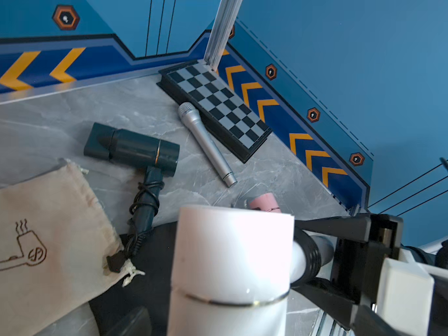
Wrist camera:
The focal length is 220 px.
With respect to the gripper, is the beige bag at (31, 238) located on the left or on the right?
left
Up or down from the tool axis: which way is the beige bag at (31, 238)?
down
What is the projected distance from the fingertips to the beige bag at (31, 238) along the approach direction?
20 centimeters
